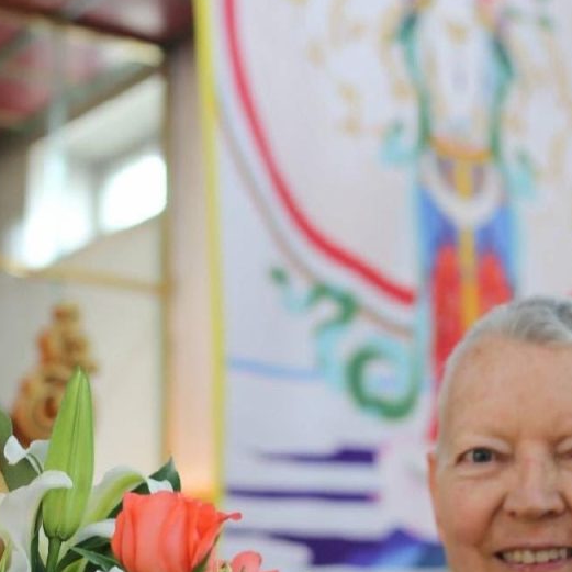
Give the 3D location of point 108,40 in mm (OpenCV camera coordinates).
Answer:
(-1012, -1398, 8189)

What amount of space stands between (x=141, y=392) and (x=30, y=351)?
2.27 metres

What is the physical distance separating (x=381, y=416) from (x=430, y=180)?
684 millimetres

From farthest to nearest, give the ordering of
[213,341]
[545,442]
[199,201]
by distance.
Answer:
[199,201] > [213,341] > [545,442]

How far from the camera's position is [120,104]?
8.29m

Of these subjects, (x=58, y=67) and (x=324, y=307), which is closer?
(x=324, y=307)

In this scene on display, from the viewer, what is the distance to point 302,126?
3.55 m

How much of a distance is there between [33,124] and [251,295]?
5.41m

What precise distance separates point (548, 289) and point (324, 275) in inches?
31.3

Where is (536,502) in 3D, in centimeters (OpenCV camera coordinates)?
(25, 22, 142)

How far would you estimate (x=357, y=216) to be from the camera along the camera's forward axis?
3.64 meters

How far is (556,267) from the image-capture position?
157 inches

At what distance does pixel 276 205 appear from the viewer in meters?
3.44

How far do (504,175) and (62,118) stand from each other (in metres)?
4.84

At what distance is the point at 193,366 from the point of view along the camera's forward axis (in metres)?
7.24

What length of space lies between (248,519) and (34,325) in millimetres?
2680

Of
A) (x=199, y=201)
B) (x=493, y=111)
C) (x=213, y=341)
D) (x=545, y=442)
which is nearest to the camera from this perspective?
(x=545, y=442)

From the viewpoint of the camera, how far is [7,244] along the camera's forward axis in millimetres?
7953

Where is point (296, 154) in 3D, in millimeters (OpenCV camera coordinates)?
(27, -323, 3514)

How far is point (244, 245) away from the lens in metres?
3.36

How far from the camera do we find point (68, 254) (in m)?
7.89

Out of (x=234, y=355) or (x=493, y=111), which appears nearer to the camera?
(x=234, y=355)

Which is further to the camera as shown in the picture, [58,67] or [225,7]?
[58,67]
